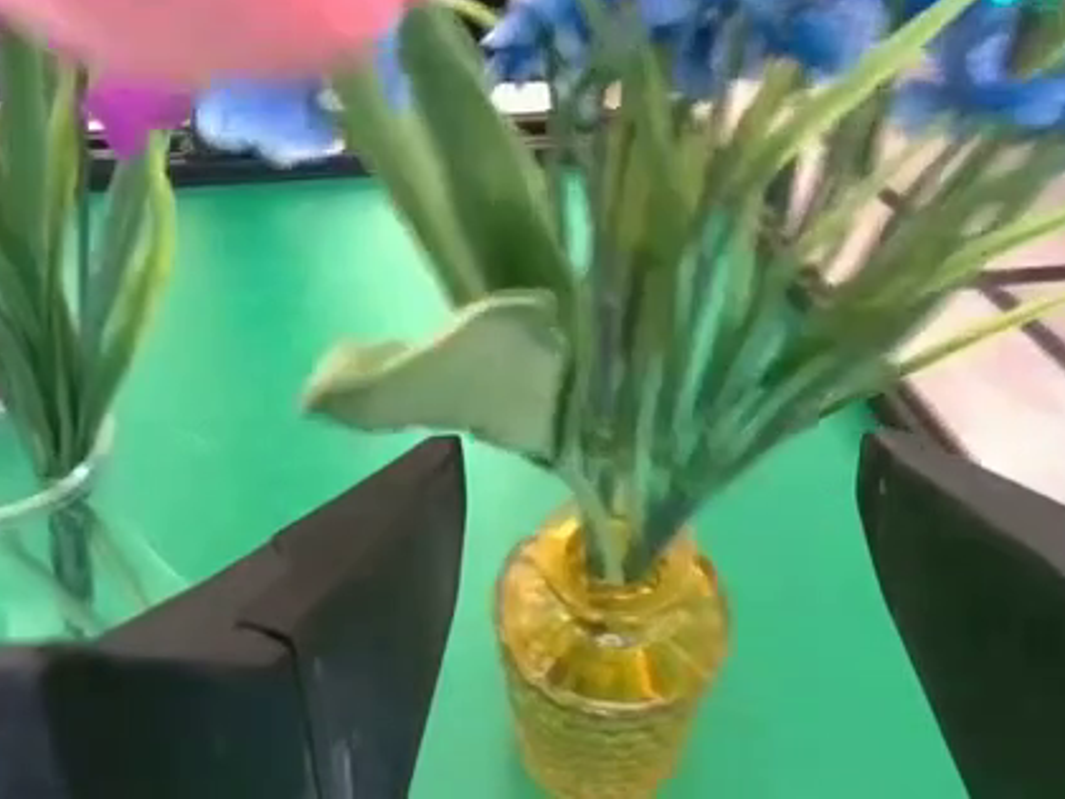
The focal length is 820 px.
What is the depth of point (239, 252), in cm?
54.6
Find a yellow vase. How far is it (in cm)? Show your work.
Location: (614, 650)
Opposite edges: (500, 655), (726, 655)
Size in pixels = 726 - 500 = 226 px
True size ≈ 6.8 cm
Depth = focal length · true size / size in pixels = 820 · 6.8 / 226 = 24.7 cm
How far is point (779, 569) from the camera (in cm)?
35.6
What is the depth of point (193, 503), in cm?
37.3
